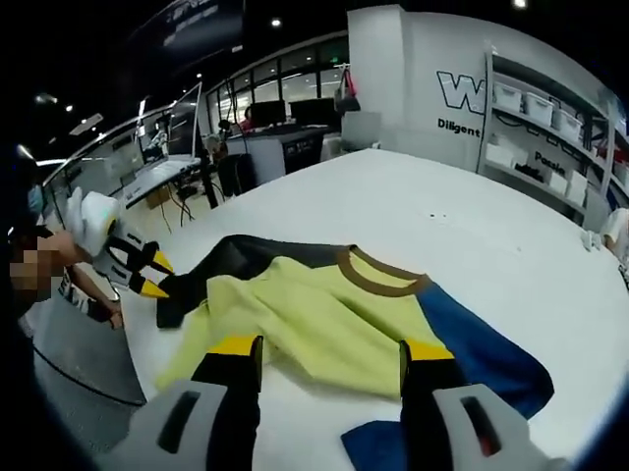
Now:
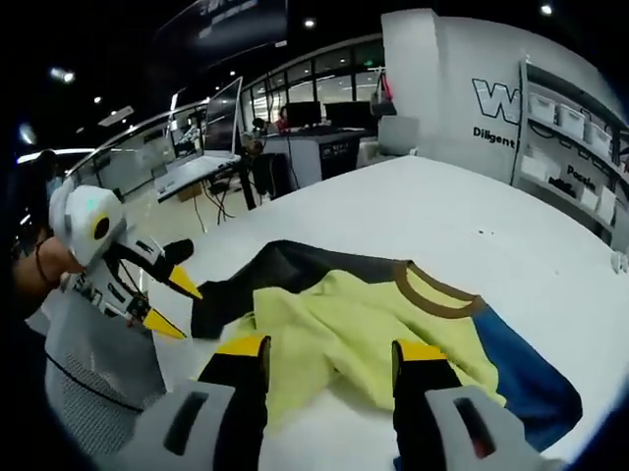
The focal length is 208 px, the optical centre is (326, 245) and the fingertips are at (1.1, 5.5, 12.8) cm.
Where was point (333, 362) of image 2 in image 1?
[272, 340]
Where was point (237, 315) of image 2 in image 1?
[196, 304]
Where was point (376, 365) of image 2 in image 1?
[314, 341]
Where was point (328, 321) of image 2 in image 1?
[270, 302]
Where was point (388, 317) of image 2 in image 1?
[328, 297]
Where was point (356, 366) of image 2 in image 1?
[293, 342]
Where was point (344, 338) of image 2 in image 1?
[283, 317]
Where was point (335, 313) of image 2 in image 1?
[277, 295]
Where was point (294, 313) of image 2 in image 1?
[240, 296]
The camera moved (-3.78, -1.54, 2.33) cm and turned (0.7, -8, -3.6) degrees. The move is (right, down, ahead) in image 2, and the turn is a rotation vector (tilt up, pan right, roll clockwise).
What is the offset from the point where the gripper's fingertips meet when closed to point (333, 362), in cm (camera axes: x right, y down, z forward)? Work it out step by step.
In image 1: (272, 340)
Lens distortion: too large to triangulate
Estimated depth ≈ 15.2 cm
Right of the camera ≈ 0.6 cm
Down from the camera ≈ 9.6 cm
Offset = (right, down, depth) - fingertips = (0.6, 9.6, 15.2) - (1.1, 5.5, 12.8) = (-0.5, 4.1, 2.4) cm
Between the fingers? no
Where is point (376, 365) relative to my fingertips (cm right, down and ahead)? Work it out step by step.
In image 1: (314, 341)
Lens distortion: too large to triangulate
Estimated depth ≈ 16.6 cm
Right of the camera ≈ 4.7 cm
Down from the camera ≈ 11.1 cm
Offset = (right, down, depth) - fingertips = (4.7, 11.1, 16.6) - (1.1, 5.5, 12.8) = (3.6, 5.6, 3.8) cm
Between the fingers? no
